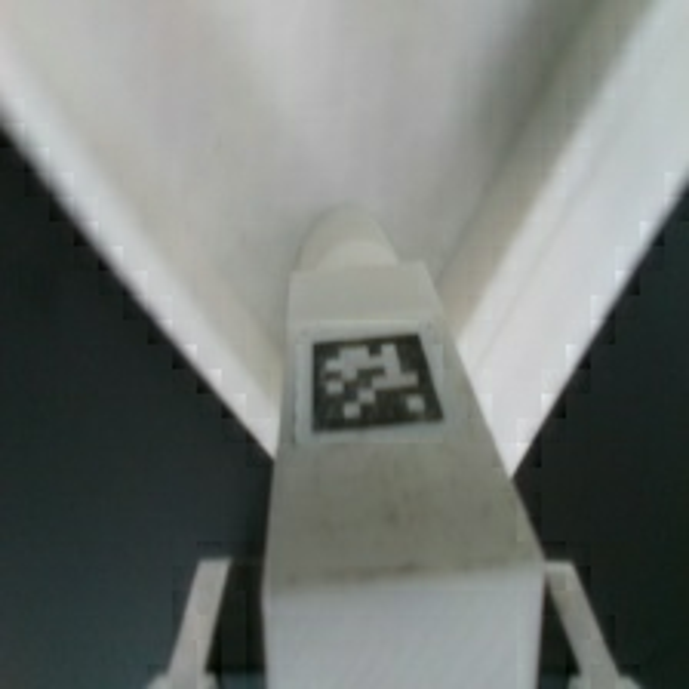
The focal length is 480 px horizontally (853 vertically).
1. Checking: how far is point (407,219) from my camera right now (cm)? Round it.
14 centimetres
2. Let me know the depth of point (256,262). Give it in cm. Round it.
14 centimetres
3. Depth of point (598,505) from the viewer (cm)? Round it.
17 centimetres
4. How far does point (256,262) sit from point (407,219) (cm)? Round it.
4 centimetres
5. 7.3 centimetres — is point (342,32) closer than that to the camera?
no
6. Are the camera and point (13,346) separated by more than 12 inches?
no
